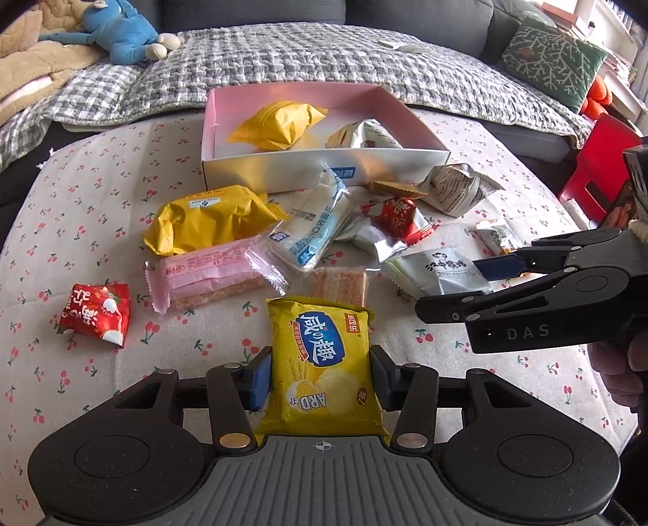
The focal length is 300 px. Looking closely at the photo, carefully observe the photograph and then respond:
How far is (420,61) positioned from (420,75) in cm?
5.5

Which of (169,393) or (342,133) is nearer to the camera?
(169,393)

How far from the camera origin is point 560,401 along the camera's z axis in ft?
0.60

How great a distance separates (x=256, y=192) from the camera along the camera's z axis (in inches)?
10.69

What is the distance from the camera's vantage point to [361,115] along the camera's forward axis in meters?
0.40

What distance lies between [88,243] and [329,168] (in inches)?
9.53

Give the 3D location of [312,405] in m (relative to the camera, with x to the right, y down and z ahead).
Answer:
(-0.005, 0.053, 0.119)

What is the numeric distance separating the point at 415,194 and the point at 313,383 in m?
0.17

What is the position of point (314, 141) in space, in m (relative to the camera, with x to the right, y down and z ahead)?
(-0.012, -0.169, 0.342)

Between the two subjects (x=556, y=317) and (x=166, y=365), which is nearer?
(x=556, y=317)

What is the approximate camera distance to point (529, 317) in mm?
107

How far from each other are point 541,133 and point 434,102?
38.2 centimetres

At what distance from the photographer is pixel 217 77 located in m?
0.37

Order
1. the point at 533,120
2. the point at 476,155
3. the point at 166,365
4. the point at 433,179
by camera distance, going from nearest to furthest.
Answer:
the point at 166,365 → the point at 433,179 → the point at 476,155 → the point at 533,120

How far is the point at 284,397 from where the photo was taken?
120 mm

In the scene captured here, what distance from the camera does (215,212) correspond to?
209mm

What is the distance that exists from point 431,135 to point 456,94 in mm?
274

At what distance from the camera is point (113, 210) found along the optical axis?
25.1 centimetres

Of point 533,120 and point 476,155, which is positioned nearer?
point 476,155

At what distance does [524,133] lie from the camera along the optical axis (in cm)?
54.7

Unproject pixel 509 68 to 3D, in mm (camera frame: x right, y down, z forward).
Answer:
(708, -807, 778)

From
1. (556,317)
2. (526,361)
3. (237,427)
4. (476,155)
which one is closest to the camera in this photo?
(237,427)
